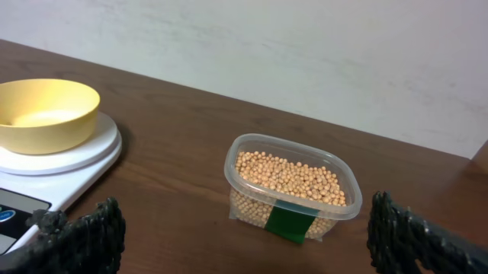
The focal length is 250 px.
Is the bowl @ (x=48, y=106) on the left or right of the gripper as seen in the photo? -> Left.
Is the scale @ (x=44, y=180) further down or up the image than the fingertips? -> Up.
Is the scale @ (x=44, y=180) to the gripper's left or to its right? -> Left.
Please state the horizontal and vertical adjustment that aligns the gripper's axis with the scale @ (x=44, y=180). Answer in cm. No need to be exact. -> Left 22 centimeters and down 9 centimeters.
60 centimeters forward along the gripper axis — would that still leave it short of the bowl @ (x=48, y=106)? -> No.
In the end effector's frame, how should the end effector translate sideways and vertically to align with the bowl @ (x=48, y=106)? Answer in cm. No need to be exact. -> Left 26 centimeters and down 3 centimeters.
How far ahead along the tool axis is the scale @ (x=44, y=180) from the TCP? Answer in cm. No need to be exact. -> 15 centimeters.
